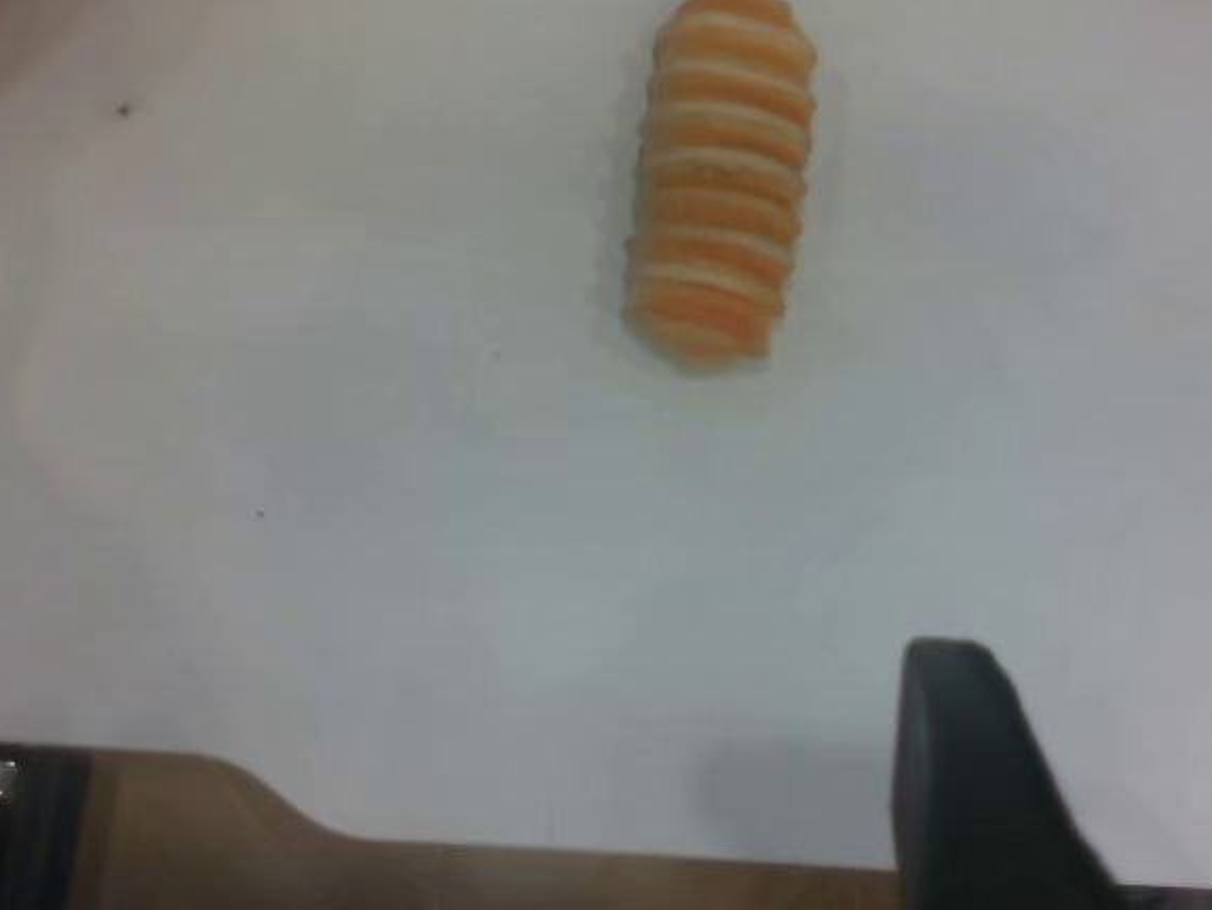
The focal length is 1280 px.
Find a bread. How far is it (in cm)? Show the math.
Location: (731, 106)
Opposite edges: (640, 167), (805, 189)
Size in pixels = sqrt((805 - 640)^2 + (189 - 167)^2) = 166 px
Physical size ≈ 6.1 cm
Distance from the camera = focal length * physical size / size in pixels = 1280 * 6.1 / 166 = 47.0 cm
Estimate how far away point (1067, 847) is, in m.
0.091
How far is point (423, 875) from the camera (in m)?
0.441
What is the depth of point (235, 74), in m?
0.507
